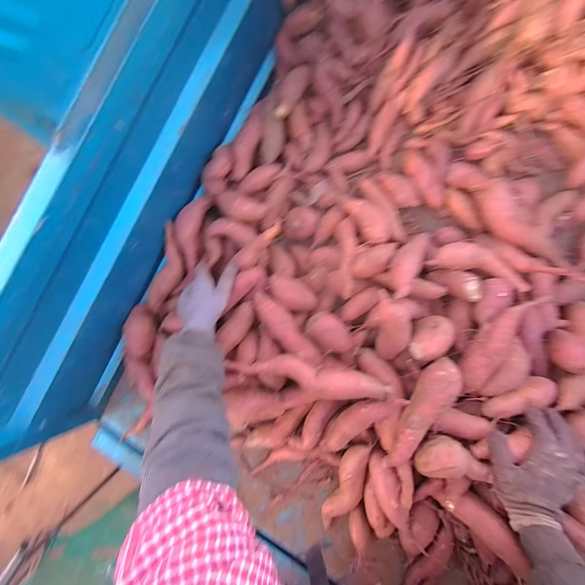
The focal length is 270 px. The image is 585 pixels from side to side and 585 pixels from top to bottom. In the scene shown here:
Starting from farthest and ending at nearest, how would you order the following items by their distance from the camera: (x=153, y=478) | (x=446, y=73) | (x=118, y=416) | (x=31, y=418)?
1. (x=118, y=416)
2. (x=446, y=73)
3. (x=31, y=418)
4. (x=153, y=478)

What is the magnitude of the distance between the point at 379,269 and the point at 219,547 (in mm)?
406

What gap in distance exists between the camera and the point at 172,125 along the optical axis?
46.3cm

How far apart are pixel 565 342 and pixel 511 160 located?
349mm

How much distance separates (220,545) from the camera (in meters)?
0.223

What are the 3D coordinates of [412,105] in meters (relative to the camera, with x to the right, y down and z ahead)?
(0.227, -0.354, 0.518)

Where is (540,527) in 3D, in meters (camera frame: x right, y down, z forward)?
(0.320, 0.303, 0.352)

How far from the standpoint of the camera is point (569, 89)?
1.681ft

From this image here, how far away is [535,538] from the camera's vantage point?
350mm

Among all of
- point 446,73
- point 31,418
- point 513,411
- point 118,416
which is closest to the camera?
point 513,411

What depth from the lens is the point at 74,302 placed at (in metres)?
0.458

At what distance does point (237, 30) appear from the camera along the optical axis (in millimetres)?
510

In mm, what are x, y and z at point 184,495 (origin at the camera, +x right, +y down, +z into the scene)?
(-102, 191, 258)

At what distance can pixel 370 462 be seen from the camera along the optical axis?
0.465m

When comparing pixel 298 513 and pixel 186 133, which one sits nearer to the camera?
pixel 186 133

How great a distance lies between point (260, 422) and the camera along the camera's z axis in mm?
549

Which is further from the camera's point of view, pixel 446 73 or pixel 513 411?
pixel 446 73

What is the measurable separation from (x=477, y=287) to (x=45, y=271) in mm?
647

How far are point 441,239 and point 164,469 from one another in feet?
1.805

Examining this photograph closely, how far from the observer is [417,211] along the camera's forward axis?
0.562 meters

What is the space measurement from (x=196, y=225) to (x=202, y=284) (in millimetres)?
151

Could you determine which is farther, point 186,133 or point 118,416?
point 118,416

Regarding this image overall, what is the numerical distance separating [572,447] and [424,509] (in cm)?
24.2
